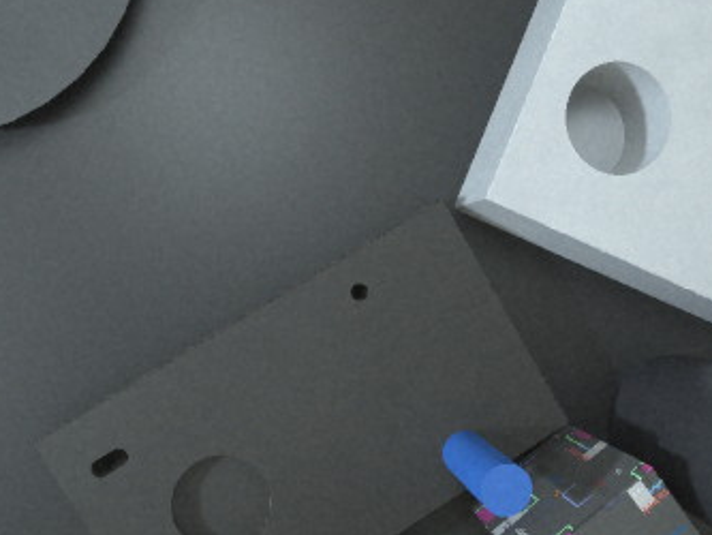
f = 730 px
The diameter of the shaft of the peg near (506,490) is 22 mm.
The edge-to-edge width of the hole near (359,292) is 9 mm.
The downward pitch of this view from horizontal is 82 deg.
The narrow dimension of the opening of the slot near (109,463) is 8 mm.
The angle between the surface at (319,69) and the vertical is 90 deg.
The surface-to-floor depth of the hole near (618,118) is 43 mm.
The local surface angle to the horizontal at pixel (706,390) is 88 deg.
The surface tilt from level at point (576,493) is 90 deg.
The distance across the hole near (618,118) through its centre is 51 mm.
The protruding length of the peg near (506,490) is 61 mm.
